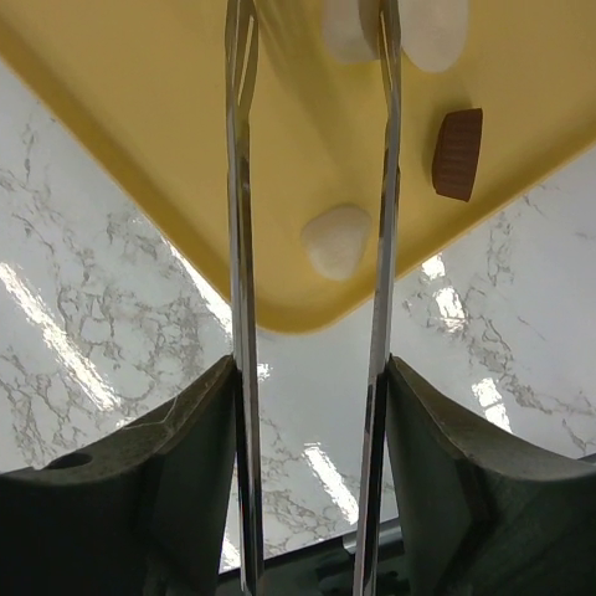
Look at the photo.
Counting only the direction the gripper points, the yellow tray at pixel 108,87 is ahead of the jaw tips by 12 cm.
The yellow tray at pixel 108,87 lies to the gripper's left.
